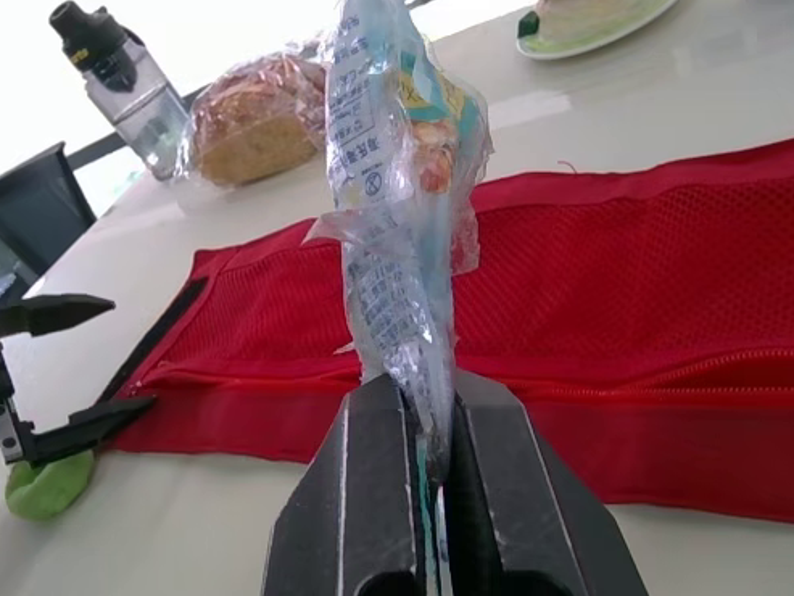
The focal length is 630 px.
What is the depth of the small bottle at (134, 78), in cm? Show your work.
Real span ≈ 8.3 cm
Endpoints: (95, 105), (156, 63)
Span in pixels = √((156 - 95)² + (105 - 63)²) = 74 px
Distance = focal length · real span / span in pixels = 630 · 8.3 / 74 = 70.7 cm
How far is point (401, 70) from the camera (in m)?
0.10
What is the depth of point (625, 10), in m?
0.40
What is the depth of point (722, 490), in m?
0.18
